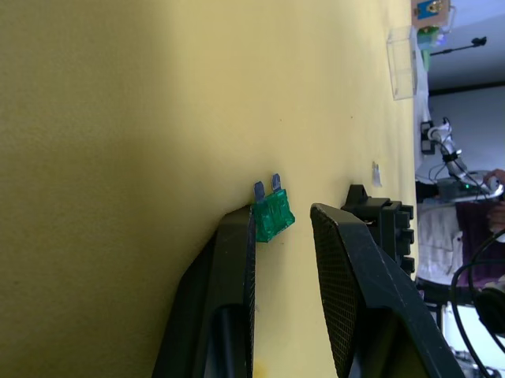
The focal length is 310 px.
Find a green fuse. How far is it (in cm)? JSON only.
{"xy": [274, 216], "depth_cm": 9.9}
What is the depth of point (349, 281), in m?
0.063
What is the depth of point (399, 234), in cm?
19.2
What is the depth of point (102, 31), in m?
0.063
